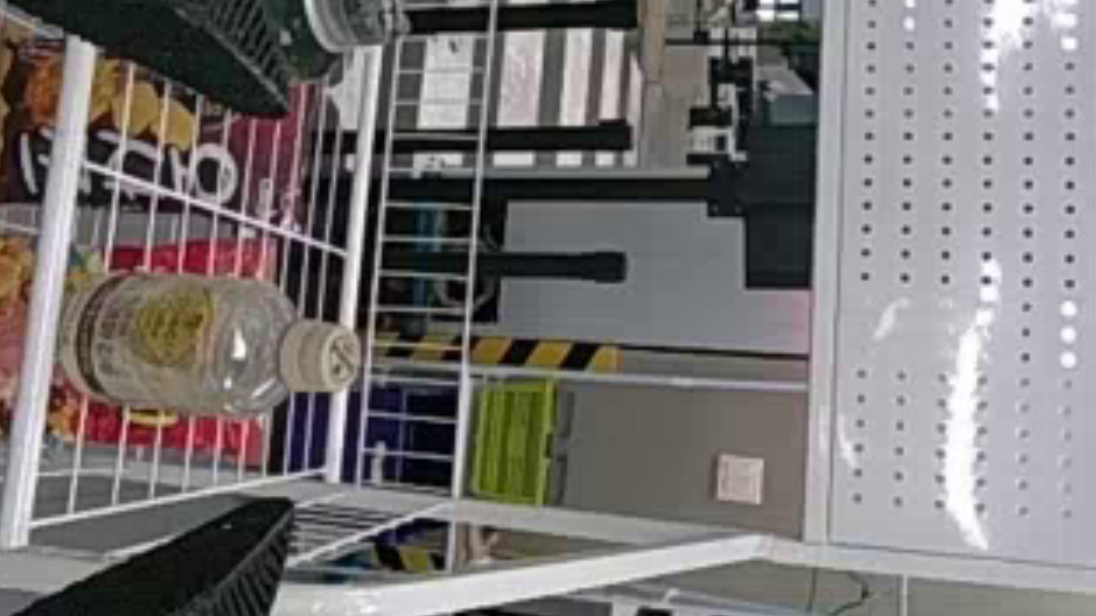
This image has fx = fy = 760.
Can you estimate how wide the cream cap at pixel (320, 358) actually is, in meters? Probably around 0.032m.
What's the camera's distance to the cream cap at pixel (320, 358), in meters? Somewhere near 0.322m.
